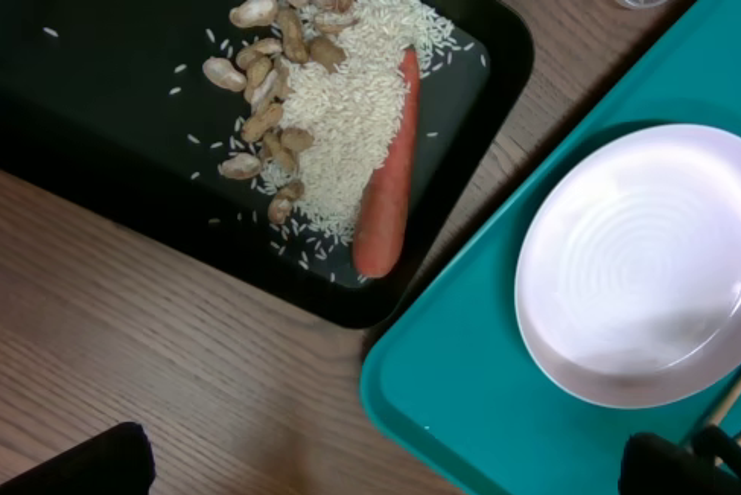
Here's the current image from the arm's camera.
[request] What's the forward offset of the plate seen at 658,259 from the fingertips along the tool axis?
[reply] 22.7 cm.
[request] In the gripper frame, what is the left/right and up/down move toward the black tray seen at 54,105?
[reply] Left: 18.1 cm / up: 3.8 cm.
[request] If we only count the gripper's forward direction, how far is the black tray seen at 54,105 from the fingertips?
[reply] 20.8 cm.
[request] How much farther forward along the gripper's pointing direction is the carrot seen at 381,226 than the fingertips?
[reply] 19.2 cm.
[request] Do you need to move left to be aligned with the plate seen at 658,259?
[reply] No.
